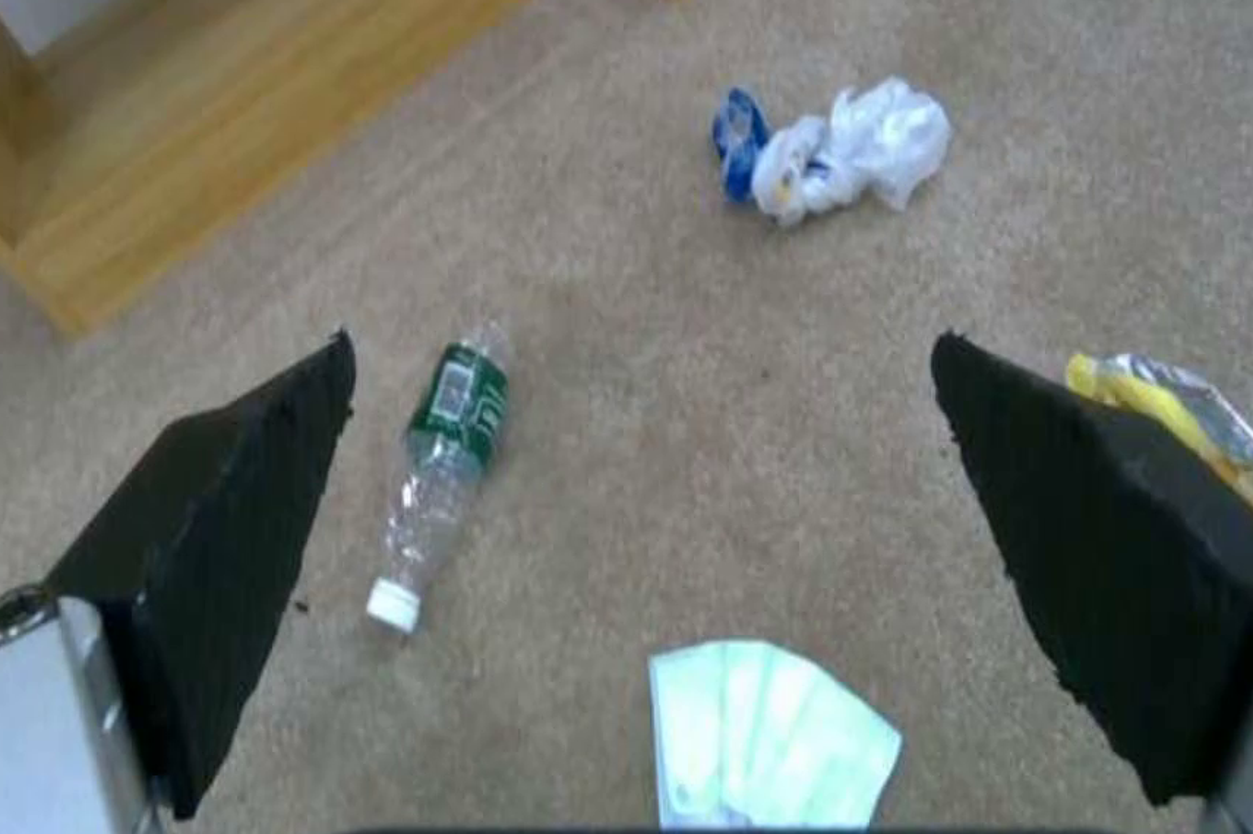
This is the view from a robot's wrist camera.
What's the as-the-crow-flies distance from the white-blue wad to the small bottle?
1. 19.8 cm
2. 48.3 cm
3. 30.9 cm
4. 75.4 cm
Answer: 3.
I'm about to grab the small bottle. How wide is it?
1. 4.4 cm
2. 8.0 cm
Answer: 1.
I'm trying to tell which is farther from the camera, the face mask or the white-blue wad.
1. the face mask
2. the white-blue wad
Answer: 2.
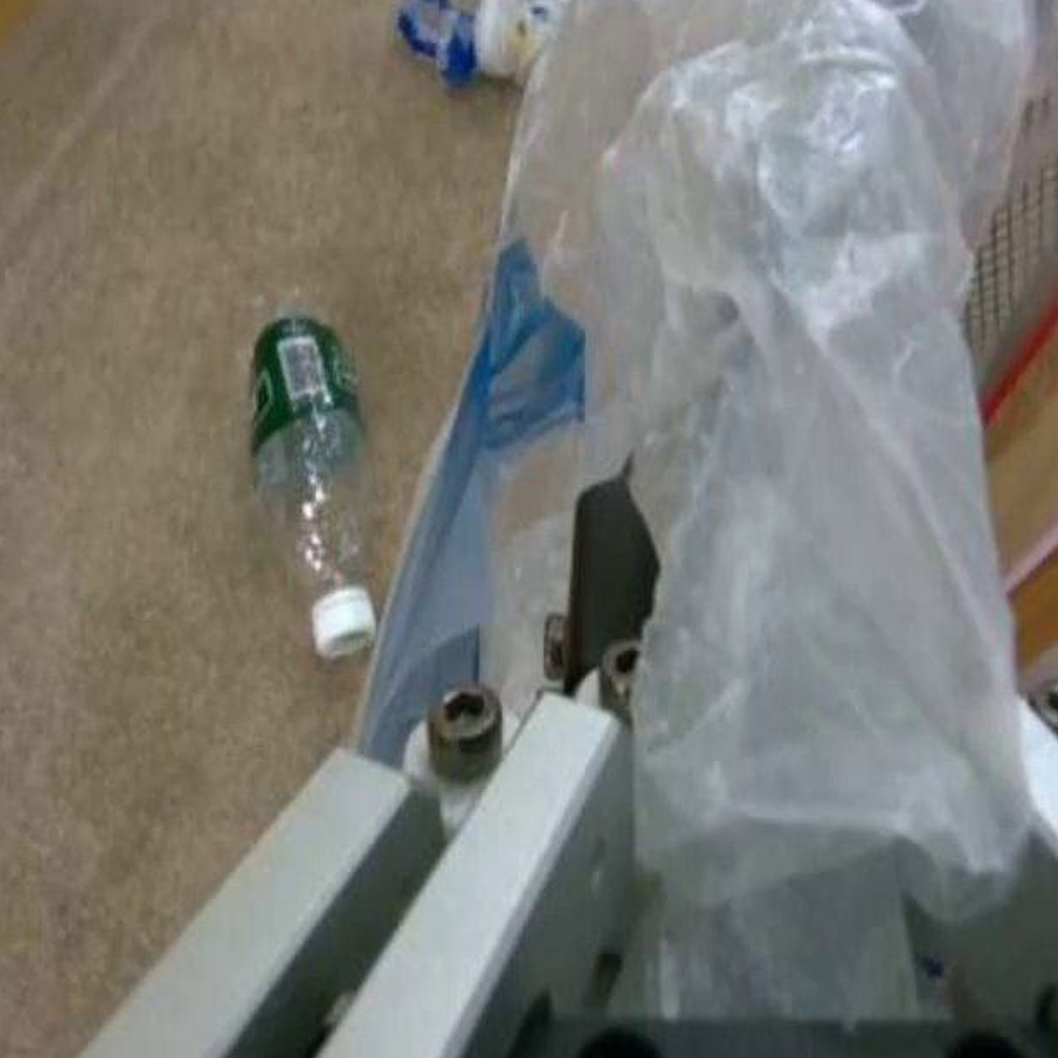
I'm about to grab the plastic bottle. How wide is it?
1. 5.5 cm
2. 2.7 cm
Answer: 1.
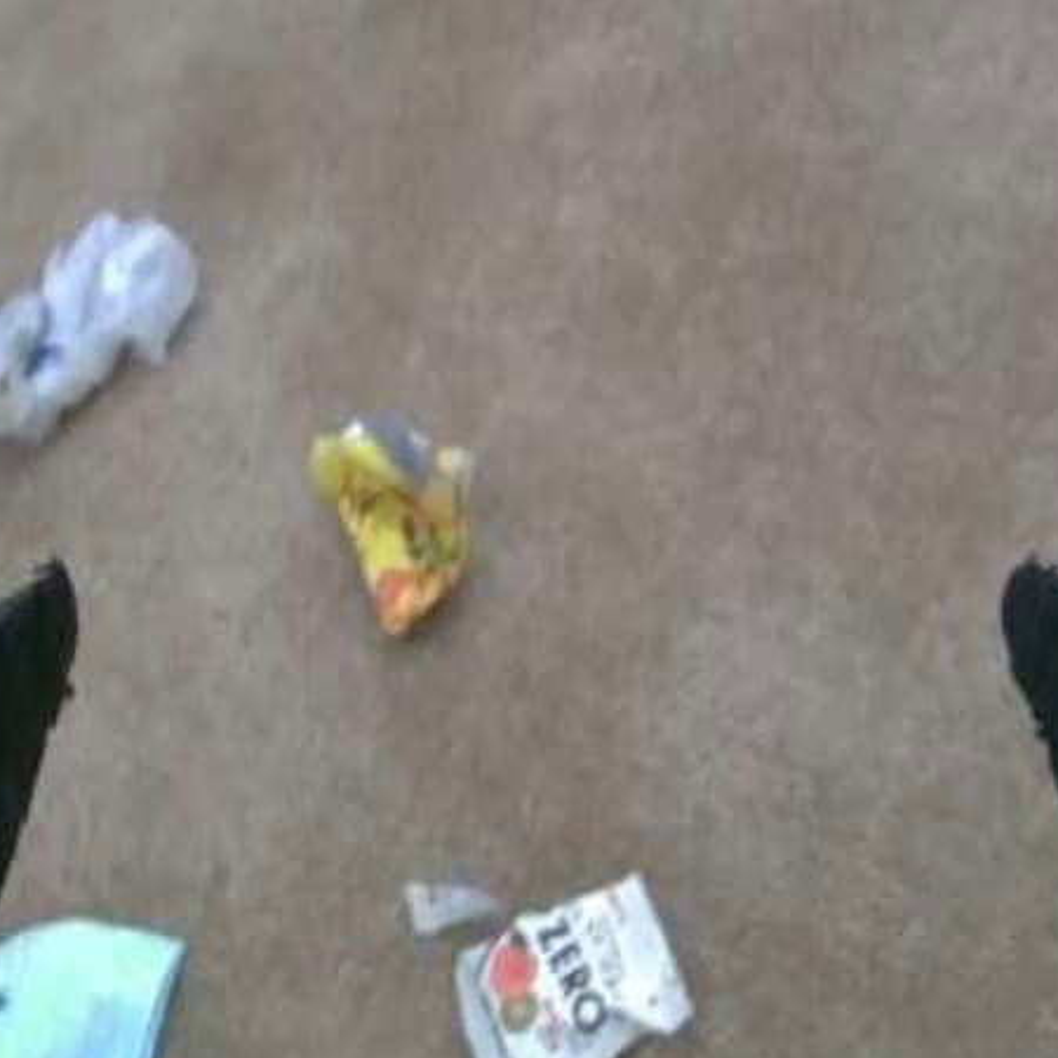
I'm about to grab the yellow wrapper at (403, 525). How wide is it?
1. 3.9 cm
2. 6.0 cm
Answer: 2.
